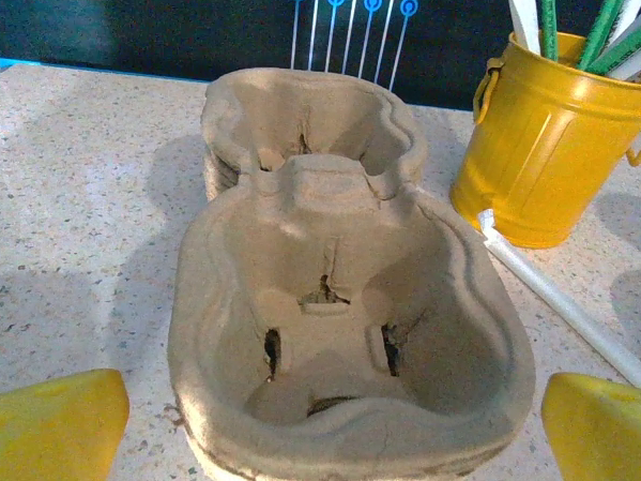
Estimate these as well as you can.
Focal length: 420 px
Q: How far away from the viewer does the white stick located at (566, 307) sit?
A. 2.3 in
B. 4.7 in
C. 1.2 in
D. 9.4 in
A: D
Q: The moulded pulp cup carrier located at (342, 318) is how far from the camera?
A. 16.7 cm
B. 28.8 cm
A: A
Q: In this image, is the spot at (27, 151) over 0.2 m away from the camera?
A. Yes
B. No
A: A
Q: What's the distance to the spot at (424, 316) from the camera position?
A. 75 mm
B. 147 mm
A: B
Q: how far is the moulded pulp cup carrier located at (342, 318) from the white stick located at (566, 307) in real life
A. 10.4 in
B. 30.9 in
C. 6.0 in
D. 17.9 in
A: C
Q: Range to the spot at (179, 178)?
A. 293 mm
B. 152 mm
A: A
